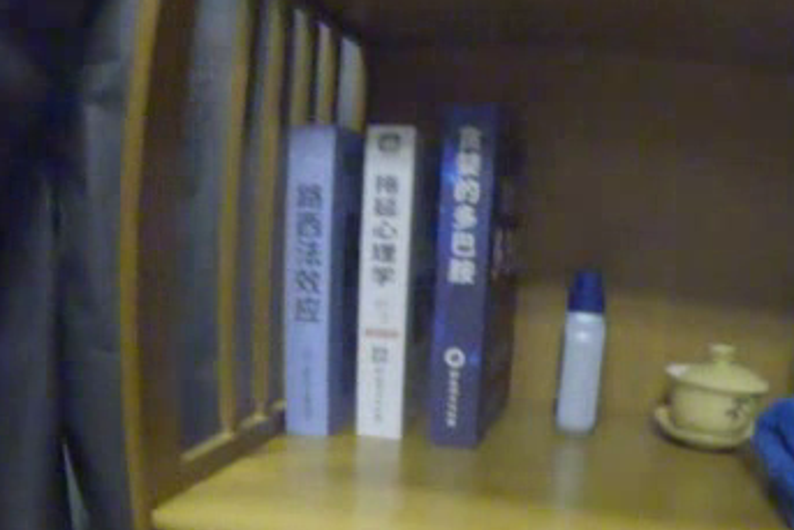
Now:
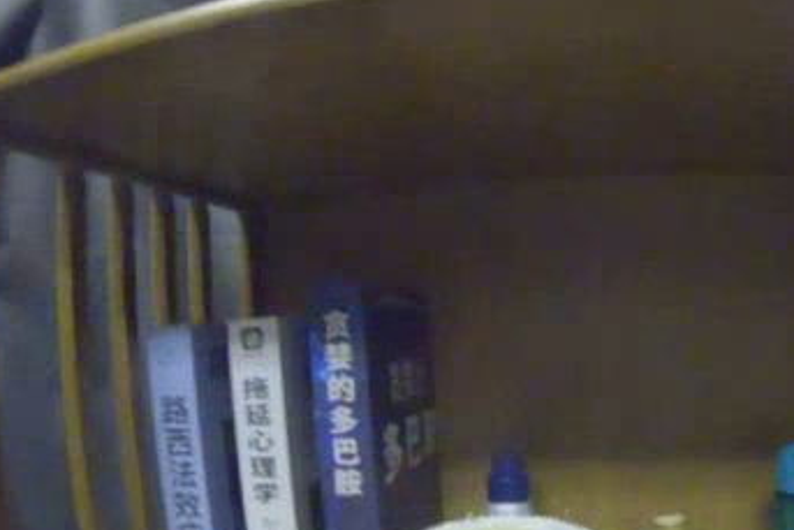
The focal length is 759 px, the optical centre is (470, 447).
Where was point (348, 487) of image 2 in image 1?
[461, 275]
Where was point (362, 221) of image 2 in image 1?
[476, 68]
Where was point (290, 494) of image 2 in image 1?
[404, 279]
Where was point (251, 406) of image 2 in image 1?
[380, 199]
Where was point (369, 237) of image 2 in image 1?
[480, 83]
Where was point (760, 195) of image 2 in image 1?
out of view
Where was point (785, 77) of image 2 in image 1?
out of view
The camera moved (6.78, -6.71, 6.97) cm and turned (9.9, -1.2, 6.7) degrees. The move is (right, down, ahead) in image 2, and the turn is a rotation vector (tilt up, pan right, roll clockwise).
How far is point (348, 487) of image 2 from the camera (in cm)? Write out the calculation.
Match in image 1: (461, 275)
Lens distortion: too large to triangulate
Depth: about 44.3 cm
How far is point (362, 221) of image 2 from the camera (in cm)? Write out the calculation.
Match in image 1: (476, 68)
Lens distortion: too large to triangulate
Depth: about 59.7 cm
